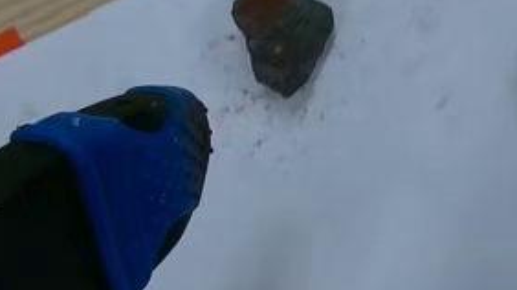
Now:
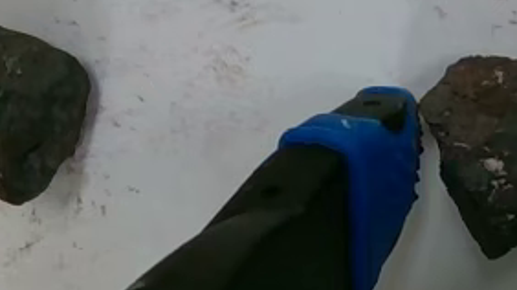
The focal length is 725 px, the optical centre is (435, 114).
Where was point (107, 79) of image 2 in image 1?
[343, 24]
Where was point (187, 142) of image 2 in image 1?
[390, 69]
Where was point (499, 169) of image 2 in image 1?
out of view
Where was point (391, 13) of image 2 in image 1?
out of view
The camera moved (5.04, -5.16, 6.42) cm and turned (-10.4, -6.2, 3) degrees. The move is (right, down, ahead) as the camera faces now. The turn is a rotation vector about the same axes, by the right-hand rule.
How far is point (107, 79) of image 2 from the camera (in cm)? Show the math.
Same point in image 1: (343, 24)
Lens distortion: small
Corrected for the turn = (343, 24) rotated by (10.4, 6.2, -3) degrees = (412, -110)
Parallax in x = 412 - 107 = 305 px
Pixels from centre = 412 - 435 = -23 px
Depth = (focal length · move right - pixels from centre · move ahead) / parallax = (725 · 5.04 - (-23) · 6.42) / 305 = (3654 - (-147.66)) / 305 = 3801.66 / 305 = 12.5 cm
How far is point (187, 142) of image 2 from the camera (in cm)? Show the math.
Same point in image 1: (390, 69)
Lens distortion: small
Corrected for the turn = (390, 69) rotated by (10.4, 6.2, -3) degrees = (463, -66)
Parallax in x = 463 - 187 = 276 px
Pixels from centre = 463 - 435 = 28 px
Depth = (focal length · move right - pixels from centre · move ahead) / parallax = (725 · 5.04 - 28 · 6.42) / 276 = (3654 - 179.76) / 276 = 3474.24 / 276 = 12.6 cm
